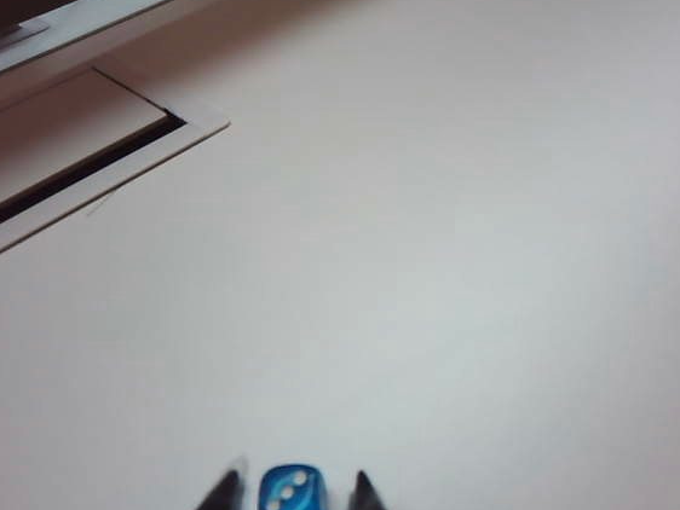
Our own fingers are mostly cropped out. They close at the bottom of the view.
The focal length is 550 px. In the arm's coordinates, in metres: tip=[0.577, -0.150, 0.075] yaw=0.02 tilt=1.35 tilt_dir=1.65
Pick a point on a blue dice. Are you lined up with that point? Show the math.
Blue dice: pixel (293, 506)
Spot straight below the gripper: (303, 506)
Offset right in the picture: about -0.002 m
Offset up in the picture: about 0.000 m
Picture right, in the arm's axes = (cos(yaw), sin(yaw)) = (cos(0.02), sin(0.02)) = (1.000, 0.020)
Picture up, in the arm's axes = (-sin(yaw), cos(yaw)) = (-0.020, 1.000)
Move = offset right * picture right + offset up * picture up = -0.002 * (1.000, 0.020) + 0.000 * (-0.020, 1.000) = (-0.002, 0.000) m
Goal = tip + move = (0.577, -0.150) + (-0.002, 0.000) = (0.575, -0.150) m
Length of the move = sqrt((-0.002)^2 + 0.000^2) = 0.002 m
Lined up (within 0.02 m)? 0.002 < 0.02, so yes
